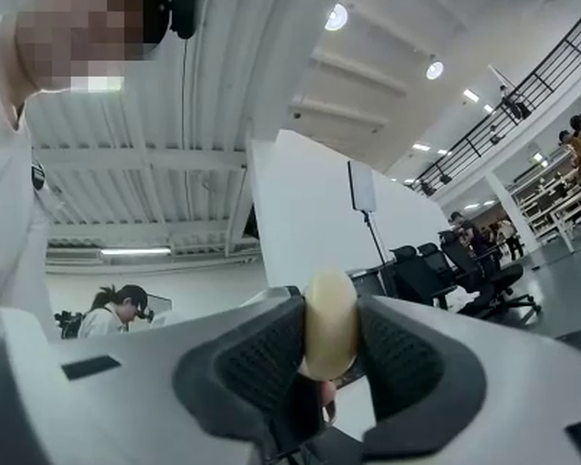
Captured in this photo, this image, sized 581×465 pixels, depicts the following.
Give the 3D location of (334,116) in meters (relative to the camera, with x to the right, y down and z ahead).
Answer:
(1.394, -3.851, 6.458)

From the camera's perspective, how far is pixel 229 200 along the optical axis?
140.45 inches

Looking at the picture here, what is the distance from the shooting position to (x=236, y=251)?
5303 mm

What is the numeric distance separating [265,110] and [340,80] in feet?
17.377

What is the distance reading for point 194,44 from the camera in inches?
49.79

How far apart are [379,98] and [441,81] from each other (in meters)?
2.293

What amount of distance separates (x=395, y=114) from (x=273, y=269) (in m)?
8.141

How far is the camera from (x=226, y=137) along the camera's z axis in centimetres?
230.2

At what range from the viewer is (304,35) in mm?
1138

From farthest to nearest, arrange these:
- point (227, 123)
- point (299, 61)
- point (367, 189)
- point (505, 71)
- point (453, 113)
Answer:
1. point (453, 113)
2. point (505, 71)
3. point (227, 123)
4. point (367, 189)
5. point (299, 61)

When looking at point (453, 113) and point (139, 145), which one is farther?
point (453, 113)

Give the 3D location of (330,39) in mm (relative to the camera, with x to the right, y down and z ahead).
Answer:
(849, -4874, 4163)

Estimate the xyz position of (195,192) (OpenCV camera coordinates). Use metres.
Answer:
(-1.430, -0.556, 3.187)

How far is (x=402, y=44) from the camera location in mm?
4230

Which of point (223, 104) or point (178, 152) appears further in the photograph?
point (178, 152)

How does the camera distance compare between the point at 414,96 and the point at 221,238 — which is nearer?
the point at 221,238

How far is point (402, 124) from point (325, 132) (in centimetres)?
302.4

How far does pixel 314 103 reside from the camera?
598.5 centimetres

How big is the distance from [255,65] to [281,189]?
1.156 m

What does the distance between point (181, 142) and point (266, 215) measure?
1369 mm

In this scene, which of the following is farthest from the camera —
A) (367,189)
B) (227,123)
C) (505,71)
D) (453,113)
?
(453,113)

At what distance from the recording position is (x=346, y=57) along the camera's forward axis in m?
4.695

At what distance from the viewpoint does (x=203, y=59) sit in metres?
1.408
